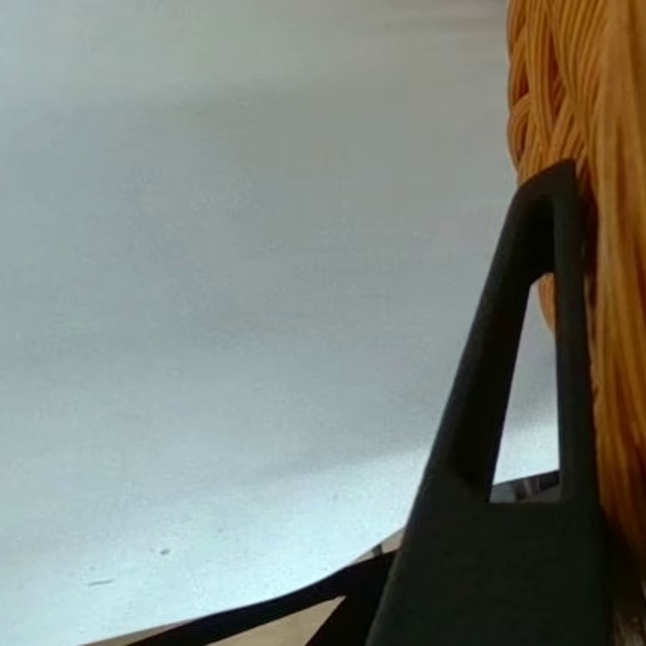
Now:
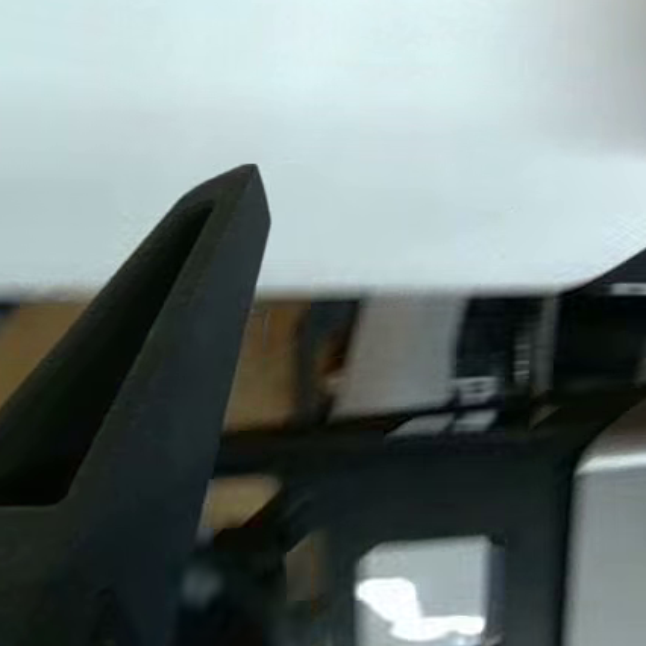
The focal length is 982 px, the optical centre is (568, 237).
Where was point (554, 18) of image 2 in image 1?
[191, 308]
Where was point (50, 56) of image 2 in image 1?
out of view
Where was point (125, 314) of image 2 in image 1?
on the gripper
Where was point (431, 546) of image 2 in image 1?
out of view
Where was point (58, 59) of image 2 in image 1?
out of view
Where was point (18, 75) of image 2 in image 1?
out of view
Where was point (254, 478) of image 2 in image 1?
out of view
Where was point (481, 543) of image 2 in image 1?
out of view
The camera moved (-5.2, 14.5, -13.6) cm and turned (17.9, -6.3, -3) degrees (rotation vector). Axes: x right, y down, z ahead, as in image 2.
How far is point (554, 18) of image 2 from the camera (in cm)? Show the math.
Match in image 1: (191, 308)
Lens distortion: small
Without the rotation = (191, 308) rotated by (-17.9, 6.3, 3) degrees = (278, 607)
Parallax in y = 607 - 18 = 589 px
Pixels from centre = 607 - 237 = 370 px
Depth = (focal length × move down - pixels from centre × move ahead) / parallax = (982 × 14.5 - 370 × (-13.6)) / 589 = (14239 - (-5032)) / 589 = 19271 / 589 = 32.7 cm
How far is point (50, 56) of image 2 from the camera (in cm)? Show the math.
Match in image 1: out of view, so can't triangulate
Depth ≈ 29.3 cm
